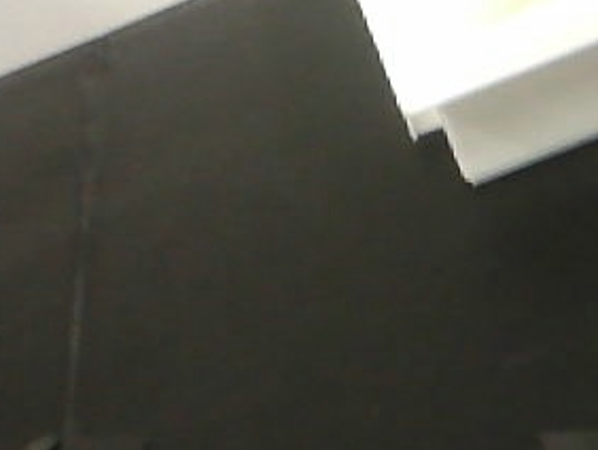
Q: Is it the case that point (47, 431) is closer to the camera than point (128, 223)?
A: yes
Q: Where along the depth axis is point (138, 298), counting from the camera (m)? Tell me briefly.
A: Maybe 0.415 m.
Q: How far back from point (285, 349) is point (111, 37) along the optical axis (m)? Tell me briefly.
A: By about 0.256 m.
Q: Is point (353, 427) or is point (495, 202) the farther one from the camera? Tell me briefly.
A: Looks like point (495, 202).
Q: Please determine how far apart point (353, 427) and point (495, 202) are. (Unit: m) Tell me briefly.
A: About 0.103 m.
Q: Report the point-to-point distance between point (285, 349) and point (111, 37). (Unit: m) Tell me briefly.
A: Best guess: 0.315 m.
